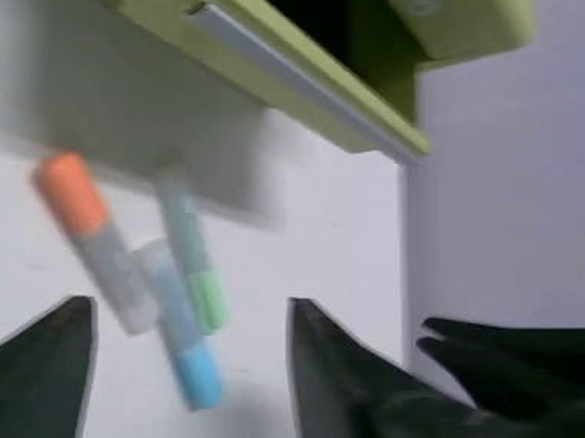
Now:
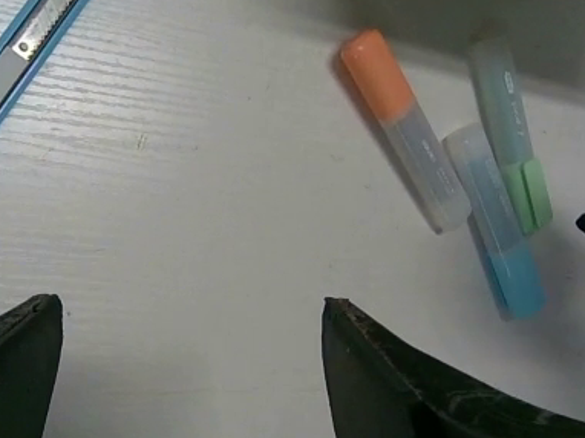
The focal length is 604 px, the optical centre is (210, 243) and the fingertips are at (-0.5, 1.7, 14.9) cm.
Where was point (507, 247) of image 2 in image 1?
[191, 346]
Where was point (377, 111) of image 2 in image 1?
[75, 224]
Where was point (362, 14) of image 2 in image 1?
[59, 135]
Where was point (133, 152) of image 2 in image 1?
out of view
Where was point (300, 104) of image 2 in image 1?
[0, 215]
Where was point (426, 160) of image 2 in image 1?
[119, 269]
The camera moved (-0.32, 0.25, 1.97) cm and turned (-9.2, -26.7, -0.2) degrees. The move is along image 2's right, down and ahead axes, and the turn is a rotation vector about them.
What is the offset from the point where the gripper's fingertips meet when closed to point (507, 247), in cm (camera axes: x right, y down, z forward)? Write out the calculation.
In image 1: (191, 346)
Lens distortion: small, but the point shifts too little to triangulate reliably
Depth ≈ 34.5 cm
Right of the camera = (x - centre x) · depth / focal length = (507 - 210) · 34.5 / 604 = 17.0 cm
Down from the camera = (y - centre y) · depth / focal length = (247 - 243) · 34.5 / 604 = 0.2 cm
From the fingertips = (right, down, depth) - fingertips = (17.0, 0.2, 34.5) - (-0.5, 1.7, 14.9) = (17.5, -1.5, 19.6) cm
Is that point where the fingertips would close? no
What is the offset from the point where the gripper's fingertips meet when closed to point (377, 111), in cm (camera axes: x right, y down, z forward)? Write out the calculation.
In image 1: (75, 224)
Lens distortion: small, but the point shifts too little to triangulate reliably
Depth ≈ 30.0 cm
Right of the camera = (x - centre x) · depth / focal length = (377 - 210) · 30.0 / 604 = 8.3 cm
Down from the camera = (y - centre y) · depth / focal length = (111 - 243) · 30.0 / 604 = -6.6 cm
From the fingertips = (right, down, depth) - fingertips = (8.3, -6.6, 30.0) - (-0.5, 1.7, 14.9) = (8.8, -8.3, 15.1) cm
Is that point where the fingertips would close? no
